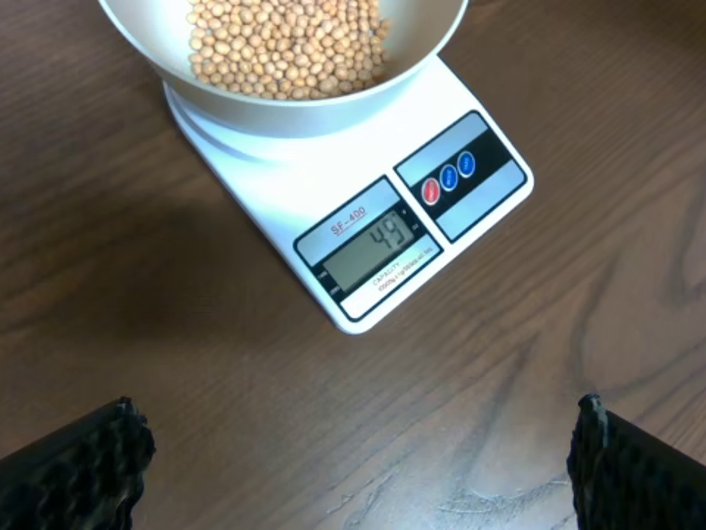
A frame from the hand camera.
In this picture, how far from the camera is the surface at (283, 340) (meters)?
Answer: about 0.268 m
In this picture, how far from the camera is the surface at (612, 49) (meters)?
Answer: about 0.344 m
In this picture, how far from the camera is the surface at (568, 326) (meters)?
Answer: about 0.289 m
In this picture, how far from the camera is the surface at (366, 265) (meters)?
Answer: about 0.264 m
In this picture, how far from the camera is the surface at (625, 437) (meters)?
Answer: about 0.083 m
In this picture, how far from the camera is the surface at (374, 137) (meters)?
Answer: about 0.276 m
